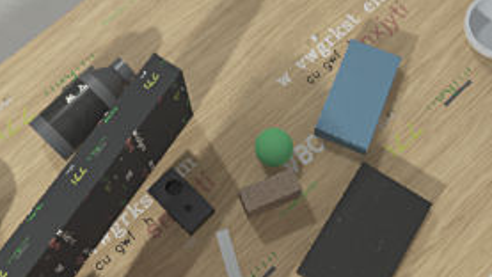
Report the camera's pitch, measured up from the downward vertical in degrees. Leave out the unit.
16
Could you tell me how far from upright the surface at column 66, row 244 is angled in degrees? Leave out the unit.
0
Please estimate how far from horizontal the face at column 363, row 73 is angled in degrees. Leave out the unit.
0
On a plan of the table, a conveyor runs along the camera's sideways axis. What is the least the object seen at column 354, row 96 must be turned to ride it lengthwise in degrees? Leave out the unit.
67
